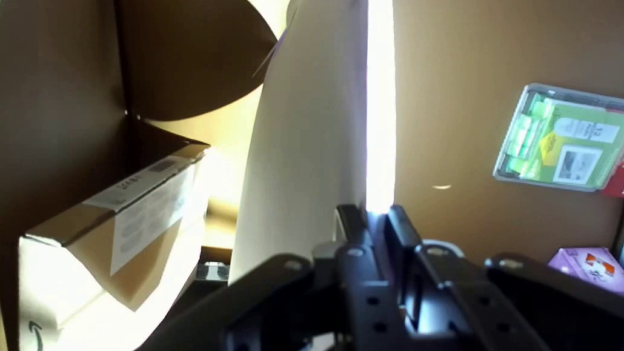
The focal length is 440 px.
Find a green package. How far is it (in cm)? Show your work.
Pixel: (569, 139)
Edges: (572, 189), (586, 92)
Span in the image = √((586 − 572)² + (189 − 92)²) = 98 px
Physical span ≈ 9.5 cm
Distance = focal length × physical span ÷ span in the image = 440 × 9.5 ÷ 98 = 42.7 cm
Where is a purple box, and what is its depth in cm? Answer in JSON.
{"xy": [594, 270], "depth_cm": 49.3}
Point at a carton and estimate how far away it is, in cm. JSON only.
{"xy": [96, 294], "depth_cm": 30.0}
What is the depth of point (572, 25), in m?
0.403
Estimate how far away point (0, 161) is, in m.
0.268
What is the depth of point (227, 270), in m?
0.515
